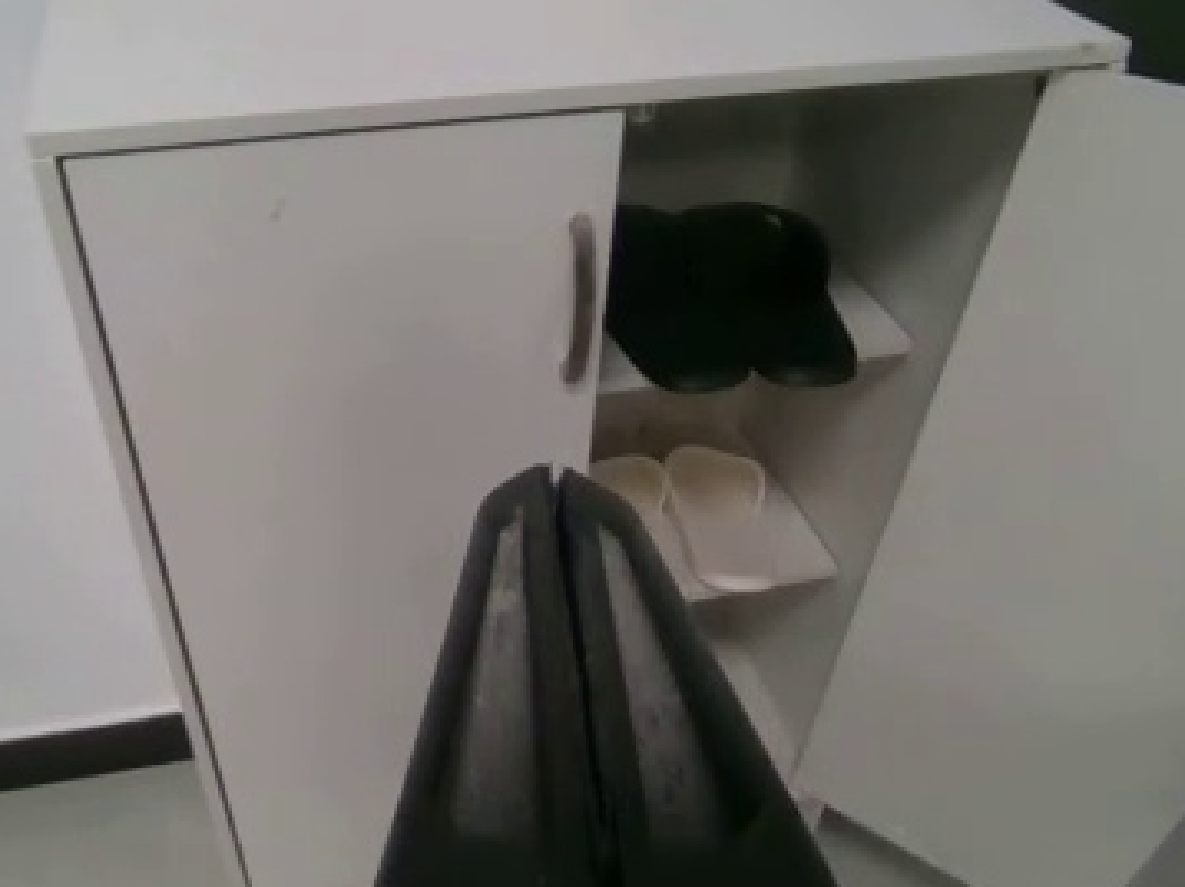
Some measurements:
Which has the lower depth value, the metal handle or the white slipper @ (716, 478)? The metal handle
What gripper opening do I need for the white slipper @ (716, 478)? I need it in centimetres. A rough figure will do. 8 centimeters
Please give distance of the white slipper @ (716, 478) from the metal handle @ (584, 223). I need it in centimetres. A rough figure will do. 47 centimeters
